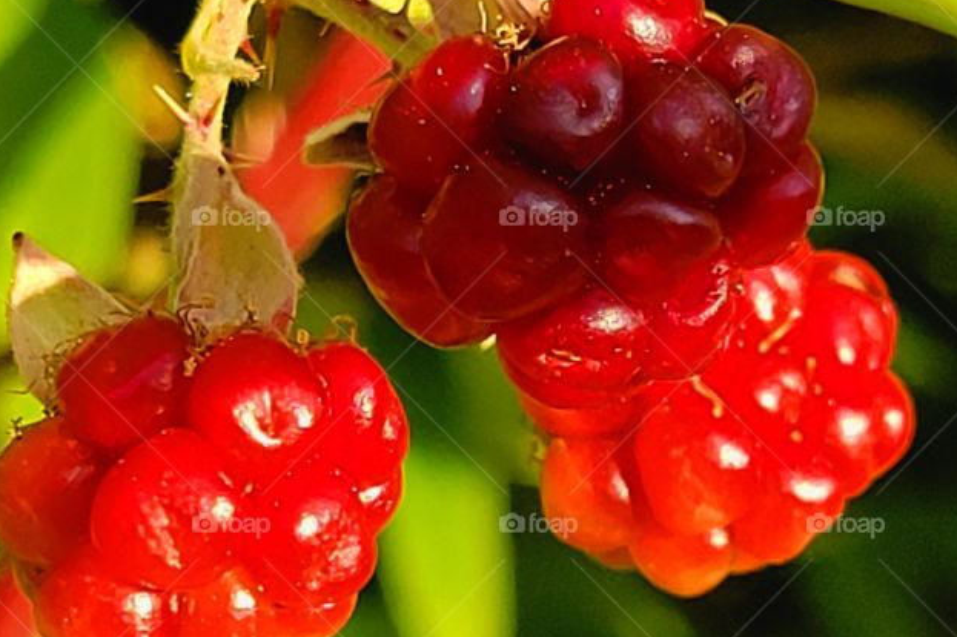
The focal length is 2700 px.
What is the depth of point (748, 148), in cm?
8.2
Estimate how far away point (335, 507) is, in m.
0.083
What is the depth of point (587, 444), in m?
0.095
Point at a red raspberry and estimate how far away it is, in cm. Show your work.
Pixel: (587, 181)
Endpoints: (378, 297), (798, 60)
Apparent size = sqrt((798 - 378)^2 + (297 - 60)^2) = 482 px
Real size ≈ 1.5 cm
Depth = focal length * real size / apparent size = 2700 * 1.5 / 482 = 8.4 cm
